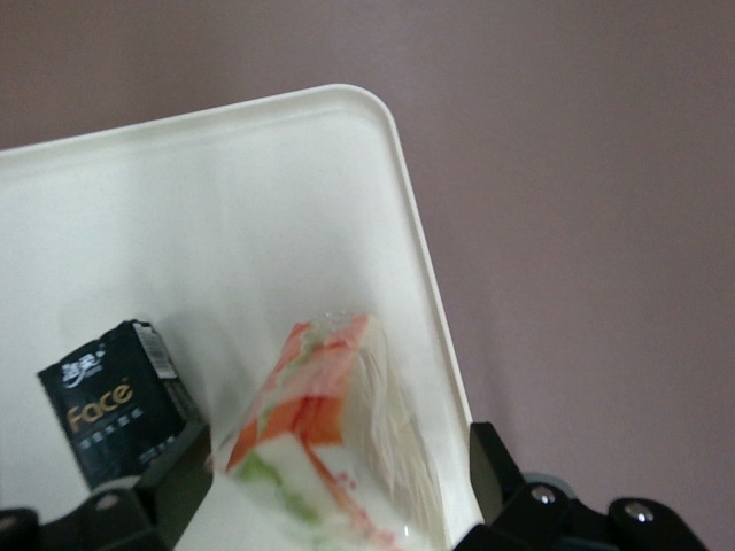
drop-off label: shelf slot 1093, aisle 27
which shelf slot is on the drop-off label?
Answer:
slot 1093
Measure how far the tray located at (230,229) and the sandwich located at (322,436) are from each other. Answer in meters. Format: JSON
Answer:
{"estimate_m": 0.154}
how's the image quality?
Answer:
a bit dim, grainy and soft
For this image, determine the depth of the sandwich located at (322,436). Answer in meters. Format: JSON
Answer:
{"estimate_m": 0.155}
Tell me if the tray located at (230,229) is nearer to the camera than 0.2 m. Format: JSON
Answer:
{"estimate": false}
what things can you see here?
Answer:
a wrapped sandwich, a black packet, a white tray
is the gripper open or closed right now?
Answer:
the gripper is open, with its two black fingers spread apart.
